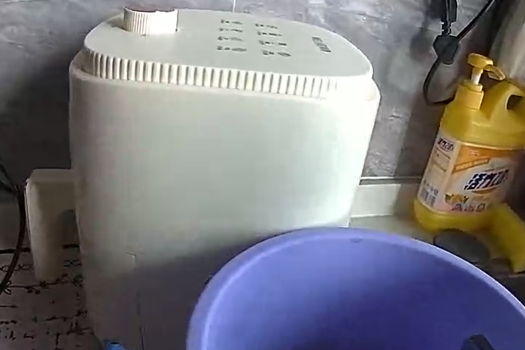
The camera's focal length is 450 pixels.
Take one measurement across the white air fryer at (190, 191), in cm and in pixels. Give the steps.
True span: about 17.9 cm
Edges: (75, 191), (355, 191)
Span in pixels = 355 - 75 = 280 px
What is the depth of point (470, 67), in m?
0.516
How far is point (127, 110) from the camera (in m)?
0.221
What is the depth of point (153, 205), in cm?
25.1
